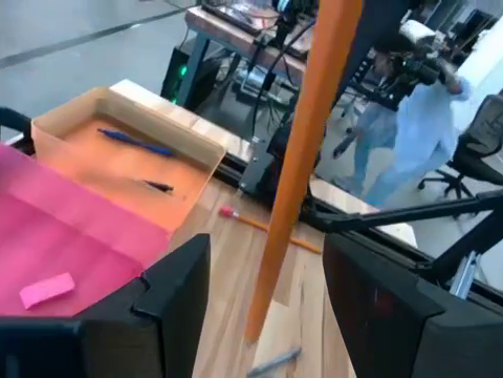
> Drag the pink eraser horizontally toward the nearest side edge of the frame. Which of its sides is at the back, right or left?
right
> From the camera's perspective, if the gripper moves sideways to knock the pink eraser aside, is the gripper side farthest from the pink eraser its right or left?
right
